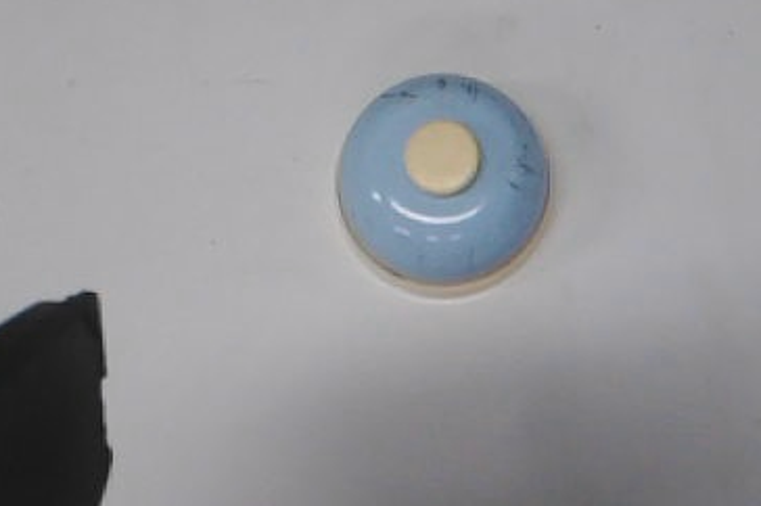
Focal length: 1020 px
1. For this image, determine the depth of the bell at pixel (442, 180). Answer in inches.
11 in
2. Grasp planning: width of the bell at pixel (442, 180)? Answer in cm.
6 cm
